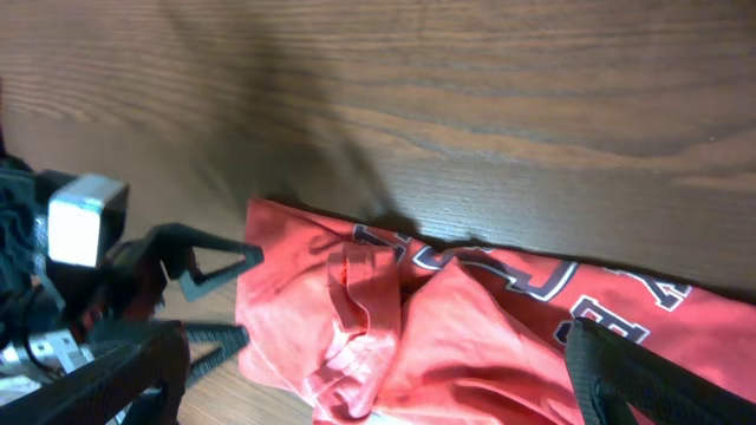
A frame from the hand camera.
Q1. Is the coral-red garment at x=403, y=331 right of the gripper or left of it?
A1. right

Q2. What forward distance along the gripper's axis separates the fingertips from the coral-red garment?
A2. roughly 15.0 centimeters

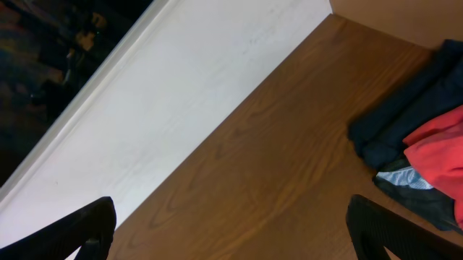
Q3. Is the coral-red garment at x=435, y=152 right of the gripper or left of it?
A3. right

Q4. What forward distance along the gripper's axis separates the fingertips from the coral-red garment at x=435, y=152?
A4. roughly 22.6 centimeters

